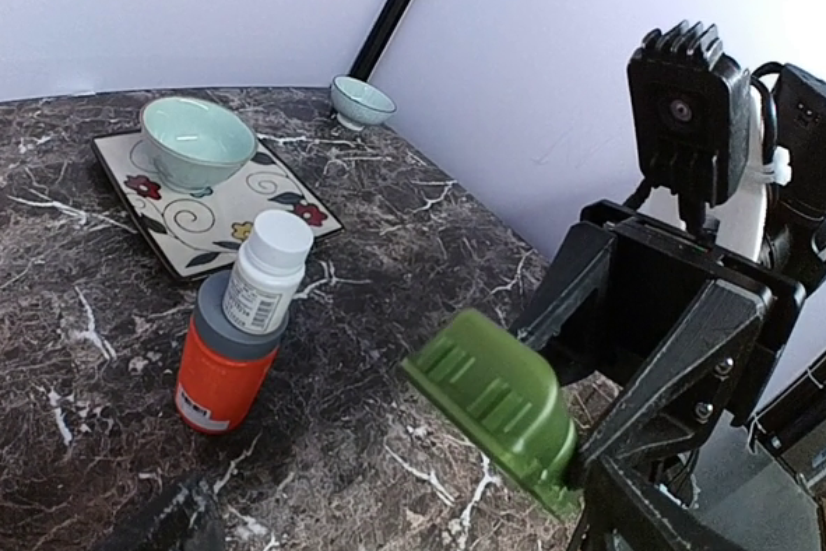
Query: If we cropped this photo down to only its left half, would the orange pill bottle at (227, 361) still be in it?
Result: Yes
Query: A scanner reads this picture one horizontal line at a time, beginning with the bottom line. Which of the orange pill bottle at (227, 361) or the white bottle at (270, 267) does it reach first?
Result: The orange pill bottle
